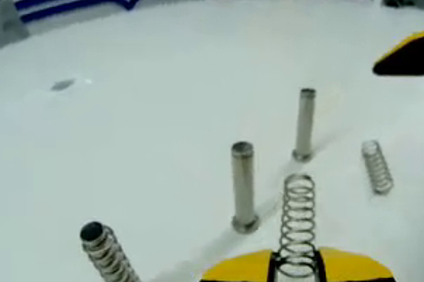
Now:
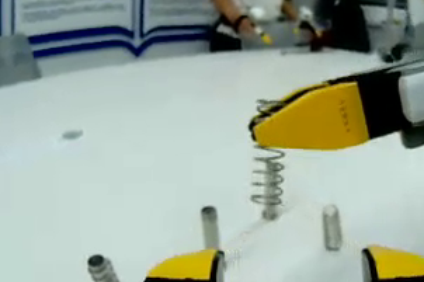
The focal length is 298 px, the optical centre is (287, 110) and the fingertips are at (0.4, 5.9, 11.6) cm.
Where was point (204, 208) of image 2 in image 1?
[234, 144]
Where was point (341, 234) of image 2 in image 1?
[389, 175]
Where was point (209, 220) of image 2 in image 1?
[242, 160]
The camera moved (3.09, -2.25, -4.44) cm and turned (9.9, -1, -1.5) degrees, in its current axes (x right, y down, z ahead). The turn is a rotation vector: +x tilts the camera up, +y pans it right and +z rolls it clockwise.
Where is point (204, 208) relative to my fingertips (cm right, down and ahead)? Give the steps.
Match in image 1: (234, 144)
Lens distortion: too large to triangulate
Depth by eye ≈ 19.0 cm
Right of the camera ≈ -5.6 cm
Down from the camera ≈ 6.6 cm
From the fingertips = (right, down, depth) − fingertips = (-5.6, 6.6, 19.0) − (0.4, 5.9, 11.6) = (-6.0, 0.7, 7.4) cm
Between the fingers? no
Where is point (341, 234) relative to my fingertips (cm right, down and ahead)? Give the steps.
Match in image 1: (389, 175)
Lens distortion: large, but it mostly cancels out here
Without the rotation = (389, 175) rotated by (-9.9, 1, 1.5) degrees = (398, 235)
Shift in x = 398 − 341 = 57 px
Pixels from centre = 398 − 287 = 111 px
Depth = (focal length × move right − pixels from centre × move ahead) ÷ shift = (298 × 3.09 − 111 × (-4.44)) ÷ 57 = (920.82 − (-492.84)) ÷ 57 = 1413.66 ÷ 57 = 24.8 cm
Right of the camera ≈ 4.8 cm
Down from the camera ≈ 11.1 cm
From the fingertips = (right, down, depth) − fingertips = (4.8, 11.1, 24.8) − (0.4, 5.9, 11.6) = (4.4, 5.2, 13.2) cm
Between the fingers? no
